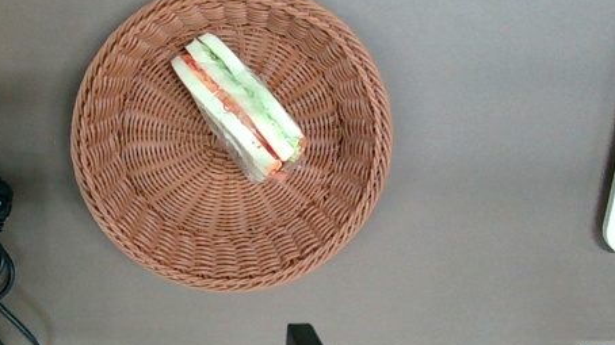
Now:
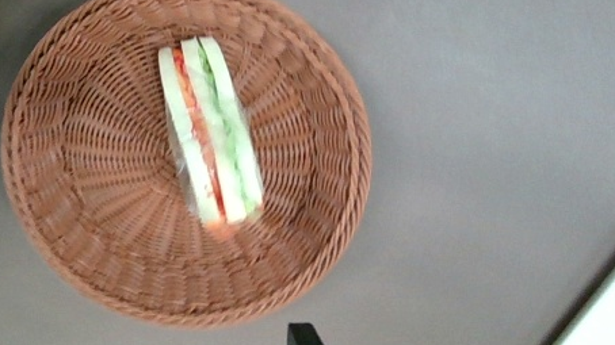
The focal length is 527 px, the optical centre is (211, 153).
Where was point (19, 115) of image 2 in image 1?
[85, 160]
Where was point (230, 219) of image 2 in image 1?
[284, 160]
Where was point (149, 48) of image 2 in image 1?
[162, 64]
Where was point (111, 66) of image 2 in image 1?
[139, 93]
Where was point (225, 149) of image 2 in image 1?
[256, 108]
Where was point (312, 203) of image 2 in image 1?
[347, 132]
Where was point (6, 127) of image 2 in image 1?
[79, 174]
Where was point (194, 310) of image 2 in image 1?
[290, 262]
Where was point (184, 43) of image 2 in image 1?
[188, 47]
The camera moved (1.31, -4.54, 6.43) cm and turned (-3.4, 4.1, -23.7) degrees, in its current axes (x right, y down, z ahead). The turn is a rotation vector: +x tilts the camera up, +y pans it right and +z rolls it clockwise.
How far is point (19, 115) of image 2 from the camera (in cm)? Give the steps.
In image 1: (85, 160)
Lens distortion: small
Corrected for the turn = (85, 160) rotated by (3.4, -4.1, 23.7) degrees = (59, 69)
Shift in y = 69 - 115 = -46 px
Pixels from centre = 69 - 153 = -84 px
Depth = (focal length * move down - pixels from centre * move ahead) / shift = (527 * (-4.54) - (-84) * 6.43) / (-46) = (-2392.58 - (-540.12)) / (-46) = -1852.46 / (-46) = 40.3 cm
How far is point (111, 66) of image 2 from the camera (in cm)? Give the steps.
In image 1: (139, 93)
Lens distortion: small
Corrected for the turn = (139, 93) rotated by (3.4, -4.1, 23.7) degrees = (138, 29)
Shift in y = 29 - 66 = -37 px
Pixels from centre = 29 - 153 = -124 px
Depth = (focal length * move down - pixels from centre * move ahead) / shift = (527 * (-4.54) - (-124) * 6.43) / (-37) = (-2392.58 - (-797.32)) / (-37) = -1595.26 / (-37) = 43.1 cm
